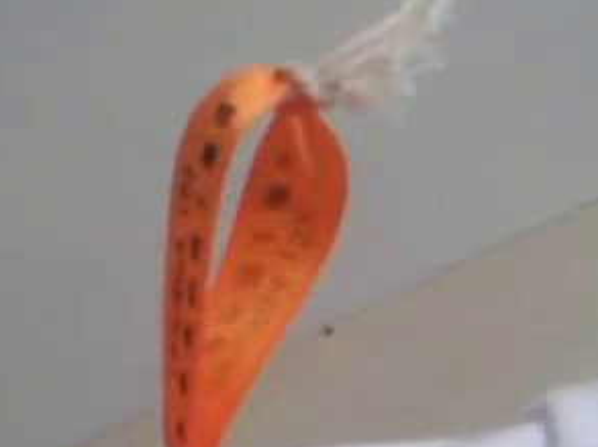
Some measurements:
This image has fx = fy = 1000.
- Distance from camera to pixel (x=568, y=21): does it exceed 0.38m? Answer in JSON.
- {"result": true}
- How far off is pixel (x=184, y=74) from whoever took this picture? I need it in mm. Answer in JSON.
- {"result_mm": 565}
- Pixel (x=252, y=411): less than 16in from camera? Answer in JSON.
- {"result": false}
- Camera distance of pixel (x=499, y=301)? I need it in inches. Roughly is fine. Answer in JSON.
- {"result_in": 27}
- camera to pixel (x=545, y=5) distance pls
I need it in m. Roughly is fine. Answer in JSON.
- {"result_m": 0.58}
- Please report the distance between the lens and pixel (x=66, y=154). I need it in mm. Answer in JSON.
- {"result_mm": 588}
